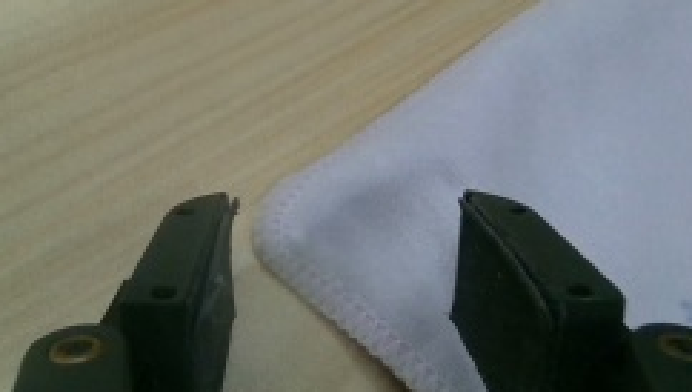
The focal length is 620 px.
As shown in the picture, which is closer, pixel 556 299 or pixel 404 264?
pixel 556 299

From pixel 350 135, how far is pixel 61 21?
7.4cm

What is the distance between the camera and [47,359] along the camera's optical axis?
0.207 feet

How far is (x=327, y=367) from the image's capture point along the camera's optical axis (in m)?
0.122

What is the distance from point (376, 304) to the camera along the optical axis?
110mm

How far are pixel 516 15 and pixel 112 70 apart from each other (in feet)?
0.392

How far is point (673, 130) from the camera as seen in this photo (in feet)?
0.606

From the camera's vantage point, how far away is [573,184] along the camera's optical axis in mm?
158

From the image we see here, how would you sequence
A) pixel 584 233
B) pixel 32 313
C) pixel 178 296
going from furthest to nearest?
pixel 584 233
pixel 32 313
pixel 178 296

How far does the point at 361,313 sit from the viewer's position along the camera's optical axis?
4.25 inches

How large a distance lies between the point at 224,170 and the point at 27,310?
50mm

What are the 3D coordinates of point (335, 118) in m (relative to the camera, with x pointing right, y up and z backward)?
(-0.003, 0.019, -0.152)

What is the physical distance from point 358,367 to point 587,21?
0.452 feet

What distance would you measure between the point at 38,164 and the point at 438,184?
0.277 ft

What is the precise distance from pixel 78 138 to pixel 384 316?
0.075m

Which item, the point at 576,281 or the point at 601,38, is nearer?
the point at 576,281

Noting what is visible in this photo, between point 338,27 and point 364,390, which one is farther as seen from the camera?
point 338,27

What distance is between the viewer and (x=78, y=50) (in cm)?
13.9

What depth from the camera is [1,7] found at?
0.138 metres

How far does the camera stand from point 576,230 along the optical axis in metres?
0.148

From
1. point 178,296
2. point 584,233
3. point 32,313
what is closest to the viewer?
point 178,296

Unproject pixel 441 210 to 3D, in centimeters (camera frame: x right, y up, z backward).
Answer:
(2.0, -0.3, -13.3)

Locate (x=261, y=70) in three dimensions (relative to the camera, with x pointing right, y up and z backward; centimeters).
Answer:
(-2.1, 3.1, -15.3)
